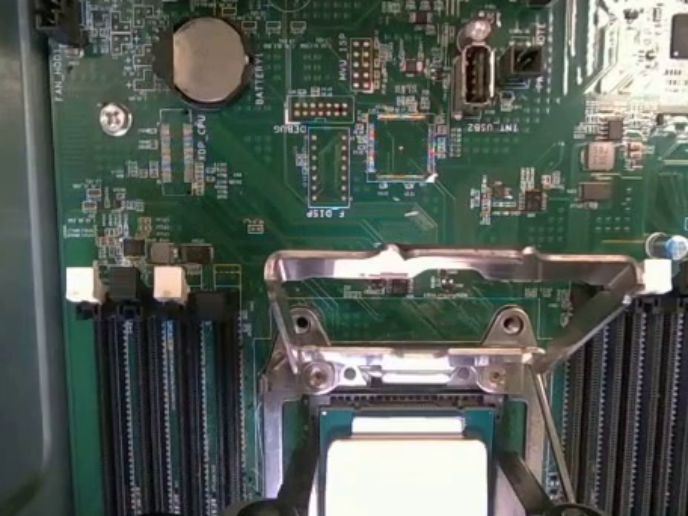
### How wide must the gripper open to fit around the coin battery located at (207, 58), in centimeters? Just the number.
1.8

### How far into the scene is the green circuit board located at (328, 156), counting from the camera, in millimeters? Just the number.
151

